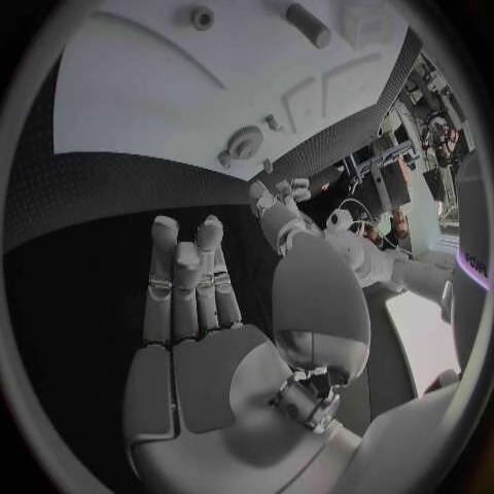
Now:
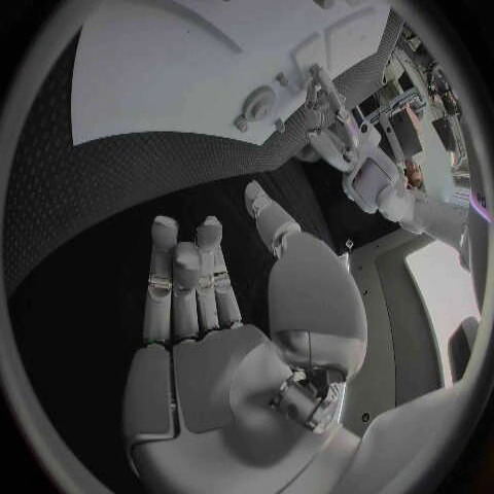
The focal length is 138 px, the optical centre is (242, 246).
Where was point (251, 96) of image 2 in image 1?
[237, 134]
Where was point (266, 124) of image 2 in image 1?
[252, 163]
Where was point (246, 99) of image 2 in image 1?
[231, 137]
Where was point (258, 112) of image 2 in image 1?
[243, 152]
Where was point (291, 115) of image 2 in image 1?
[280, 157]
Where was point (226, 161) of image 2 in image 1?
[211, 191]
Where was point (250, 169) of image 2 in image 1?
[236, 202]
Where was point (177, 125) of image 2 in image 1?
[159, 151]
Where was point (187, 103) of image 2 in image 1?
[170, 133]
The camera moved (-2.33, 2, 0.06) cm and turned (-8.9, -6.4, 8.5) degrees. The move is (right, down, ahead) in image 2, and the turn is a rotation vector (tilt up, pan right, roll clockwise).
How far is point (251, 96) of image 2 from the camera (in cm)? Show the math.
In image 1: (237, 134)
Lens distortion: too large to triangulate
Depth ≈ 16.0 cm
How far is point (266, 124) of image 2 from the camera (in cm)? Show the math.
In image 1: (252, 163)
Lens distortion: too large to triangulate
Depth ≈ 26.5 cm
